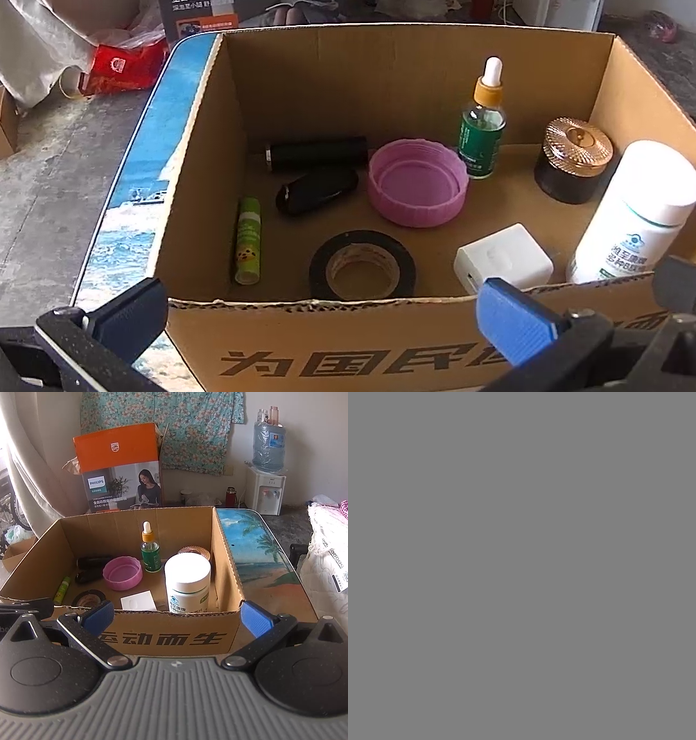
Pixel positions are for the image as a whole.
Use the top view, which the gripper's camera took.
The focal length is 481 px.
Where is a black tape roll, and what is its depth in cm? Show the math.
Position in the image: (362, 267)
Edges: (309, 268), (414, 262)
Apparent size = √((414 - 309)² + (268 - 262)²) = 105 px
Actual size ≈ 6.7 cm
Depth = focal length × actual size / apparent size = 481 × 6.7 / 105 = 30.7 cm
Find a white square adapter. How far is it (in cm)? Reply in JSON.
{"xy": [503, 263], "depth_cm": 27.7}
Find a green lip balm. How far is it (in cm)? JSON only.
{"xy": [249, 240], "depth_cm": 31.7}
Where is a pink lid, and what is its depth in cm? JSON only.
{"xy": [419, 182], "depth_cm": 36.0}
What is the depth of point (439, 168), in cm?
36.5
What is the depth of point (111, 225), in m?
0.353
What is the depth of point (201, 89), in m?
0.274
